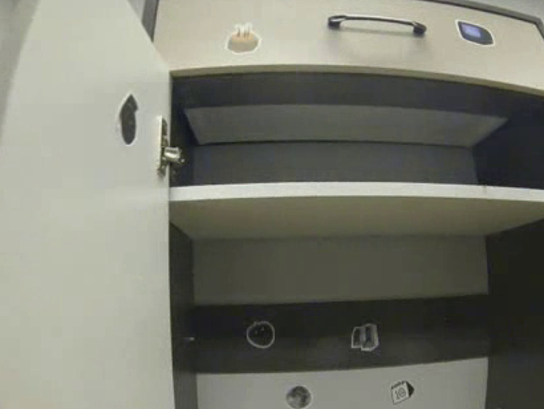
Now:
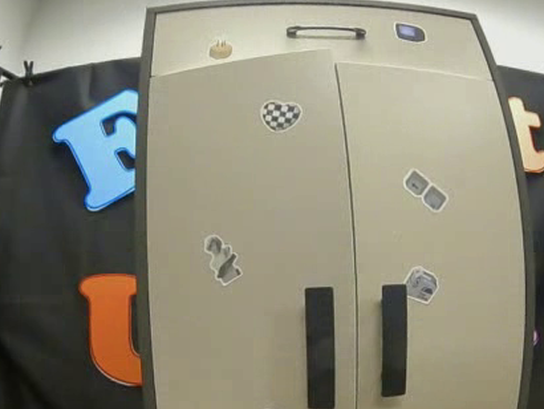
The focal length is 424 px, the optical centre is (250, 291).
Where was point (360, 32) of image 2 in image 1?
[418, 27]
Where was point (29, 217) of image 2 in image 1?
hidden
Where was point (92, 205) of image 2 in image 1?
hidden
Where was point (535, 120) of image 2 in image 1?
out of view
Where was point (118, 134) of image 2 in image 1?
hidden
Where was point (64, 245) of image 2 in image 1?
hidden
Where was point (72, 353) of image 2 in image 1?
hidden
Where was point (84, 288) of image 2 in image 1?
hidden
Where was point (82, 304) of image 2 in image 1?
hidden
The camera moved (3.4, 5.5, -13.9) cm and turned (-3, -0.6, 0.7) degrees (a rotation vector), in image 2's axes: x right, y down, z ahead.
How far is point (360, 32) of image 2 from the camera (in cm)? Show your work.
Same point in image 1: (418, 27)
Lens distortion: too large to triangulate
Depth by eye: about 49.6 cm
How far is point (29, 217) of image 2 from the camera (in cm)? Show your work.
Same point in image 1: hidden, so can't triangulate
Depth by eye: about 107.1 cm
